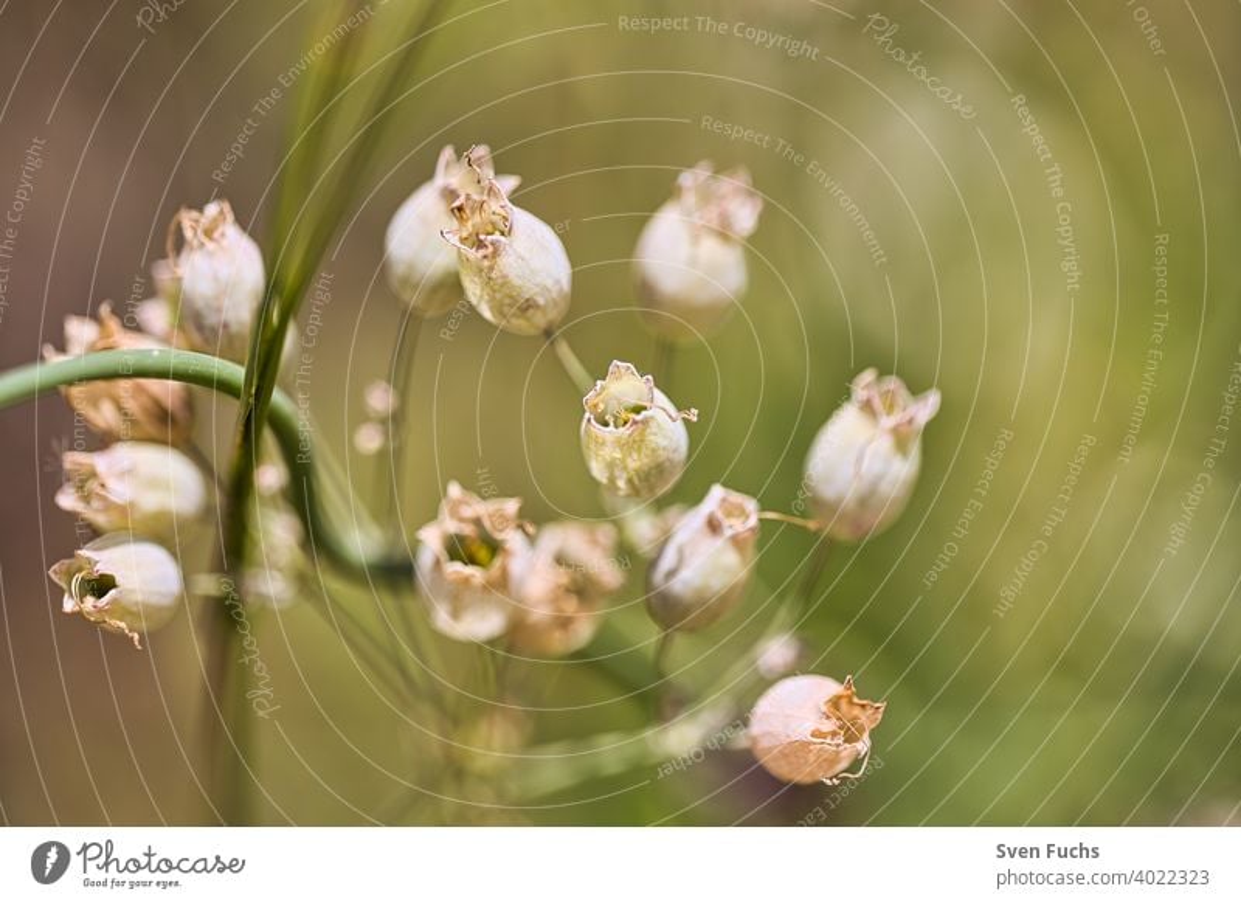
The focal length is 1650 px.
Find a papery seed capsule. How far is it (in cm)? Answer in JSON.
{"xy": [509, 262], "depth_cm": 11.9}
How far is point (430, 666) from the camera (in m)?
0.14
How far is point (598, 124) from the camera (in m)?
0.15
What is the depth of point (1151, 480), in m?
0.15
